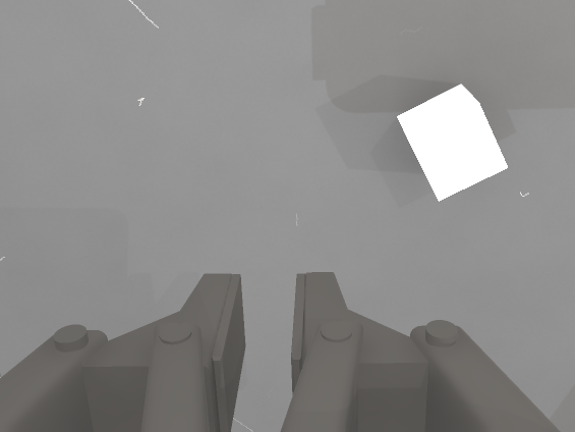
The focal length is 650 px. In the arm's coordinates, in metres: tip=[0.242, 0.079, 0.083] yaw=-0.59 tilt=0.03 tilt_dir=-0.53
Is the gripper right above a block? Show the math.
Block: at (452, 142)
Spot straight below the gripper: (285, 129)
Offset right in the picture ≈ 0.052 m
Offset up in the picture ≈ 0.003 m
Picture right, in the arm's axes = (cos(yaw), sin(yaw)) = (cos(-0.59), sin(-0.59)) = (0.831, -0.556)
Picture up, in the arm's axes = (-sin(yaw), cos(yaw)) = (0.556, 0.831)
Move = offset right × picture right + offset up × picture up = 0.052 × (0.831, -0.556) + 0.003 × (0.556, 0.831) = (0.045, -0.026) m
New position = tip + move = (0.242, 0.079) + (0.045, -0.026) = (0.287, 0.053) m
Distance to move = √(0.045² + (-0.026)²) = 0.052 m
Lined up (within 0.02 m)? 0.052 ≥ 0.02, so no
